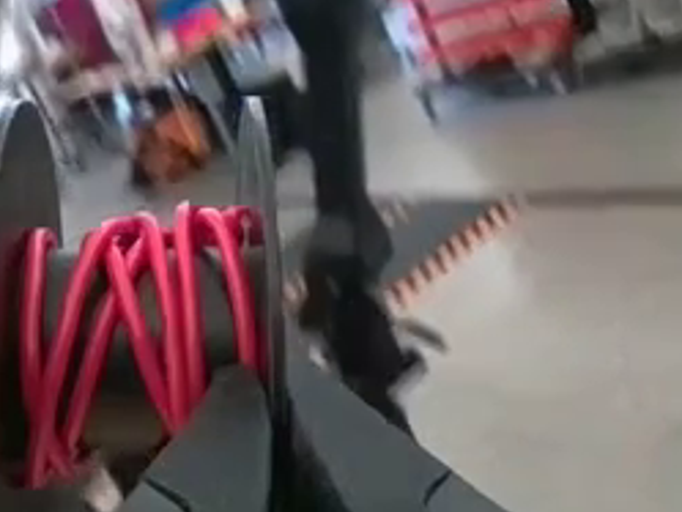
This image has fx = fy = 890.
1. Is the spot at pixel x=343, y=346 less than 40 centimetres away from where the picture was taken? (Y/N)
N.
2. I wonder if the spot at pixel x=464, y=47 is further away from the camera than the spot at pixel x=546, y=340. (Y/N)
Y.
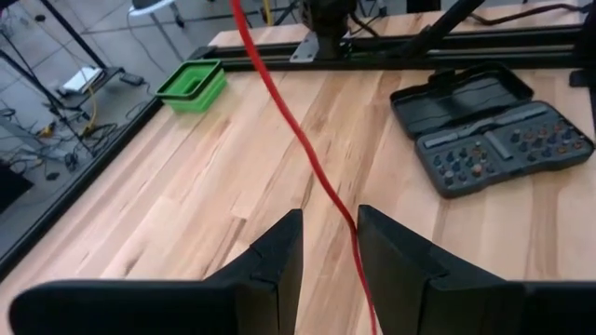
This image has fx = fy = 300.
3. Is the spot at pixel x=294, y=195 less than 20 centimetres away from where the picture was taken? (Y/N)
N.
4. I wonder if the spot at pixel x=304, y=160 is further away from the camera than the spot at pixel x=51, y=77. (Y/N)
N.
